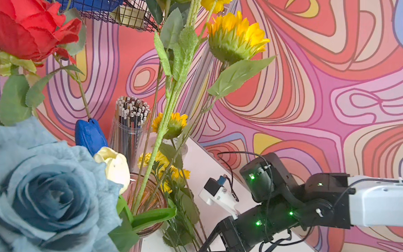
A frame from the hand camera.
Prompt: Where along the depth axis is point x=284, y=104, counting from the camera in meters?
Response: 0.750

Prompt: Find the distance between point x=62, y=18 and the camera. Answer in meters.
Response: 0.184

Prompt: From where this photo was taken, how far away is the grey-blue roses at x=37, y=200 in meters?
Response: 0.092

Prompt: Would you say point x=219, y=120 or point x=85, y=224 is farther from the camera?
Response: point x=219, y=120

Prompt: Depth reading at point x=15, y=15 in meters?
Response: 0.160

